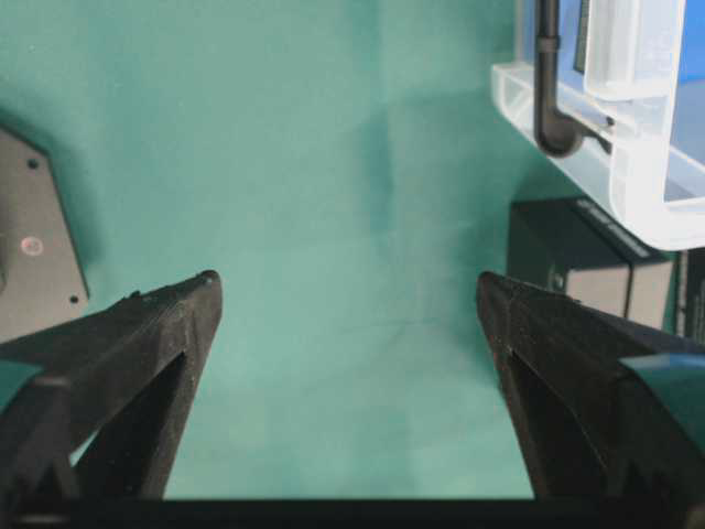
lens-to-point (242, 266) distance: 41.6 cm
point (213, 142) depth (from camera): 38.0 cm
d(point (79, 226), point (213, 142)): 8.9 cm
point-to-point distance point (355, 447)–point (91, 462): 38.1 cm
point (101, 153) or point (355, 447) farther away: point (355, 447)
